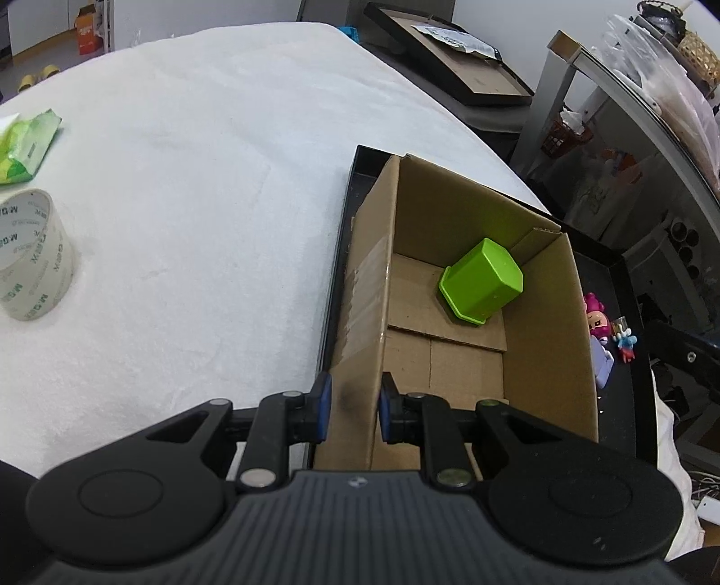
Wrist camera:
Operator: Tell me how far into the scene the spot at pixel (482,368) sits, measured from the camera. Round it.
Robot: 0.25 metres
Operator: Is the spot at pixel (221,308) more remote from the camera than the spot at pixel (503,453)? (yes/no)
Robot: yes
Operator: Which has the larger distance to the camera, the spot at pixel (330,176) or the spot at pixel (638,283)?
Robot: the spot at pixel (638,283)
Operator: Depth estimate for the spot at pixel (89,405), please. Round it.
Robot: 0.16 metres
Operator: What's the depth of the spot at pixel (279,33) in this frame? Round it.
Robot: 0.46 metres
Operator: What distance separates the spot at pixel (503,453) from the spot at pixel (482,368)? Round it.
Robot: 0.20 metres
